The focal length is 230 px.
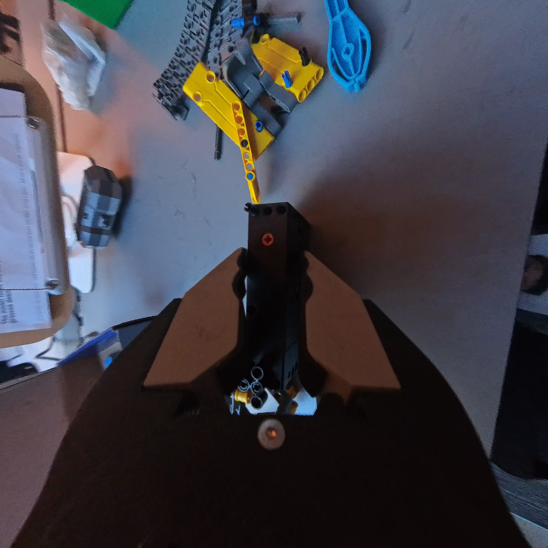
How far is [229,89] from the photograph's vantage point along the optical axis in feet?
0.532

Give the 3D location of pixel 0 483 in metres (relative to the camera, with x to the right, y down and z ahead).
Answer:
(-0.366, 0.281, 0.308)

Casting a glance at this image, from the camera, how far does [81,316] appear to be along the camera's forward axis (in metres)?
0.445

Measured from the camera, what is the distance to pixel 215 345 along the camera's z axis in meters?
0.074

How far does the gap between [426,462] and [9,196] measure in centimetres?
42.9

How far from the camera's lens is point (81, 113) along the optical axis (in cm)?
35.8

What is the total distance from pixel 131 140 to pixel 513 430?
43.8 cm

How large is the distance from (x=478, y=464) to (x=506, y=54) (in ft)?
0.584

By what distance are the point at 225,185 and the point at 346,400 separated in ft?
0.676

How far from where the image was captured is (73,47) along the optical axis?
0.299 m

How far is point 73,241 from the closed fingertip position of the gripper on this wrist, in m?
0.428

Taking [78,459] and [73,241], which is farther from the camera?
[73,241]

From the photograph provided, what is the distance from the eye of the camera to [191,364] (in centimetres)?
6.8

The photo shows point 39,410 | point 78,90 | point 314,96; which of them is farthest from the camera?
point 39,410

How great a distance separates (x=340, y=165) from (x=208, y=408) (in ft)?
0.537

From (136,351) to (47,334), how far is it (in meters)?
0.344

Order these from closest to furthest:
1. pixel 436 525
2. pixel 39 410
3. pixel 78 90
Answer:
pixel 436 525 < pixel 78 90 < pixel 39 410

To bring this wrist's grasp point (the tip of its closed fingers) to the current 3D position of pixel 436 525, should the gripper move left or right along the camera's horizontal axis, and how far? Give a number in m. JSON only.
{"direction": "right", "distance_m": 0.028}

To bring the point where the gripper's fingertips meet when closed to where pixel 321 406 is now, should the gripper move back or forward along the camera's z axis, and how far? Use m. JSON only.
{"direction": "back", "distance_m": 0.094}

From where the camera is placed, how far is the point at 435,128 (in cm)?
13.2

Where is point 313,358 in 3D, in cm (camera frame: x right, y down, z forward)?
(1.2, 2.6, 7.0)

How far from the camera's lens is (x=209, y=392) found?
0.206 ft

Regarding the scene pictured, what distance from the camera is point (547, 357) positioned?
0.117 m

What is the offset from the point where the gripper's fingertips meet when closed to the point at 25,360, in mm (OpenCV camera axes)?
(-777, 285, 567)

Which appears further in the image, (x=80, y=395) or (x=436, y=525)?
(x=80, y=395)

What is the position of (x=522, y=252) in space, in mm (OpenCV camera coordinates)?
(127, -11, 117)
